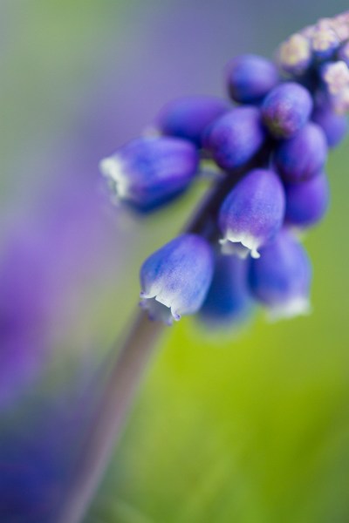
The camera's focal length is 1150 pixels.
[INFO] depth of the white rim on bud at <116, 174> (meters): 0.069
[INFO] the curved stem at <129, 376> depth from viewpoint (meters): 0.071
[INFO] distance camera to the spot at <321, 438> (meters): 0.085
[INFO] distance from camera to the bell-shaped floret at <151, 170> (meters): 0.068
[INFO] larger camera distance the white fringed tip of floret at <240, 245> or the spot at <188, 446>: spot at <188, 446>
[INFO] the spot at <267, 198> observed depth (meters): 0.064
[INFO] Euclidean the white fringed tip of floret at <240, 245>–the bell-shaped floret at <151, 170> (meters): 0.008
[INFO] line length the white rim on bud at <116, 174> to the curved stem at <129, 376> (meters): 0.013
